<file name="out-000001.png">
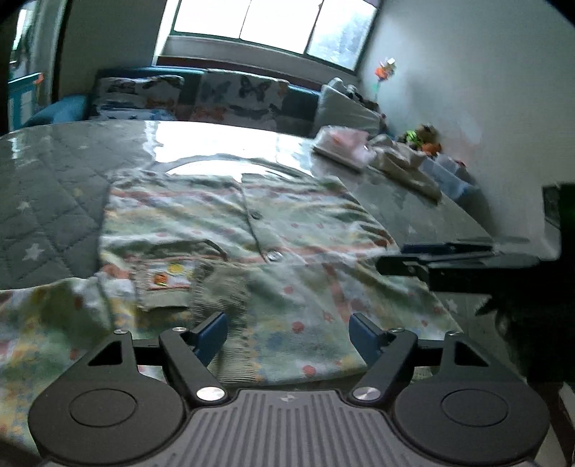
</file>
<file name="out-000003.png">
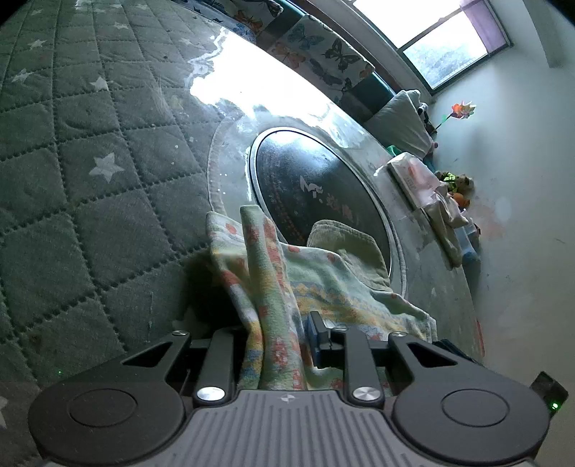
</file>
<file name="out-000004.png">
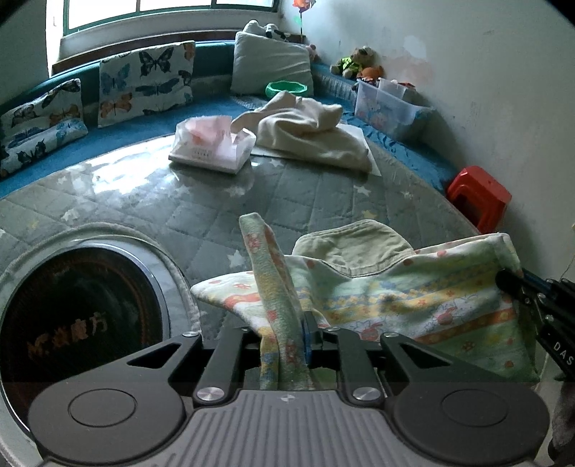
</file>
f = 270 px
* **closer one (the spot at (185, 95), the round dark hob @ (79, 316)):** The round dark hob @ (79, 316).
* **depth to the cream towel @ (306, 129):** 43.2cm.
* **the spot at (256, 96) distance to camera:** 151.6cm.
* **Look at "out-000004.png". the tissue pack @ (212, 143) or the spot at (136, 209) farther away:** The tissue pack @ (212, 143).
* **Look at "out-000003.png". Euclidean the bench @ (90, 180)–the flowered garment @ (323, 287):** 17.7cm.
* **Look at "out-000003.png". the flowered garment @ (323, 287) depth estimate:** 19.2cm.
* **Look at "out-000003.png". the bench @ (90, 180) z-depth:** 12.7cm.
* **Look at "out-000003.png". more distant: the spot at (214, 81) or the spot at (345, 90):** The spot at (345, 90).
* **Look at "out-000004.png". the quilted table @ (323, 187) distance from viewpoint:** 38.4cm.
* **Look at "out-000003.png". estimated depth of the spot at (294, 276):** 17.9cm.
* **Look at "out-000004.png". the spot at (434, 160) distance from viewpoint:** 126.5cm.
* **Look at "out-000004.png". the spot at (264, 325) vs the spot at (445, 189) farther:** The spot at (445, 189).
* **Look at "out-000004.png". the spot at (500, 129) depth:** 97.4cm.
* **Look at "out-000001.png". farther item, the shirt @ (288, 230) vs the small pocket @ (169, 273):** The shirt.
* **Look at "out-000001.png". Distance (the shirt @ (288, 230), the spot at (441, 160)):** 165.7cm.
